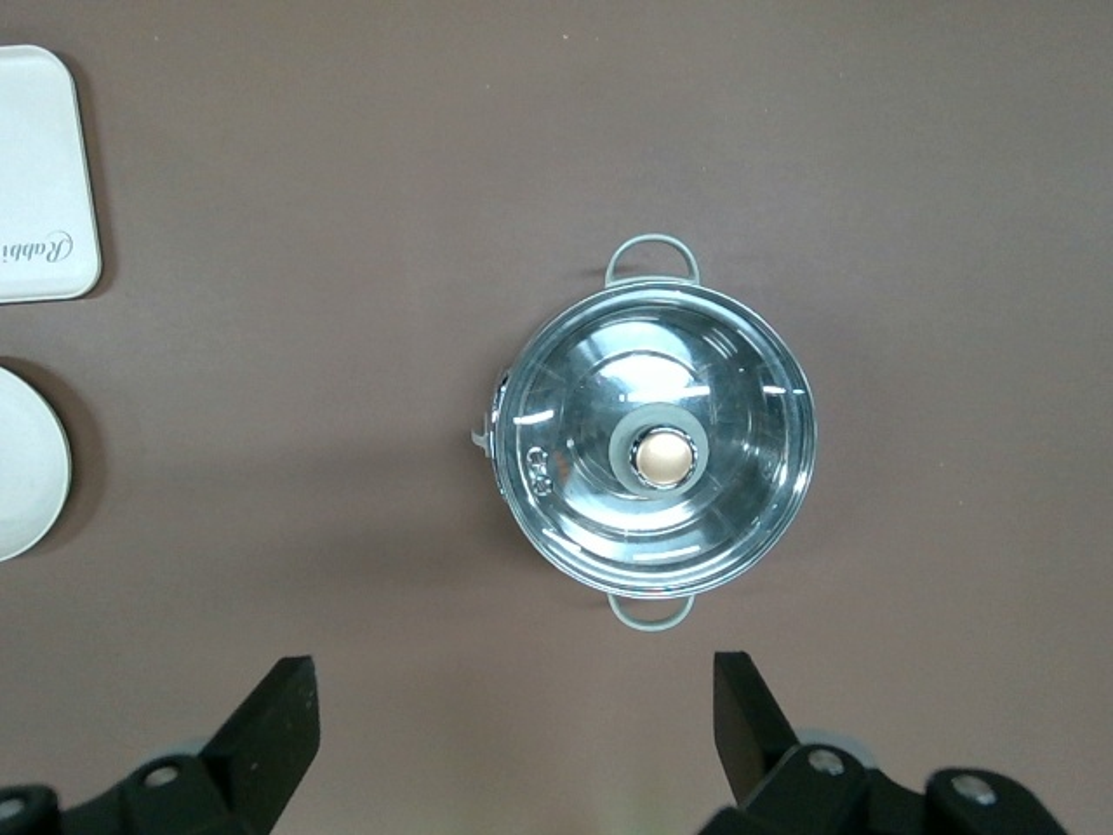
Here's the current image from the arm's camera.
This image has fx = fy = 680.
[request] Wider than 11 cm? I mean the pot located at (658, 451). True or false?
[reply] true
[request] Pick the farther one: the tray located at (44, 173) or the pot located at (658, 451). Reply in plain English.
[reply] Between the tray located at (44, 173) and the pot located at (658, 451), the one lying at greater depth is the tray.
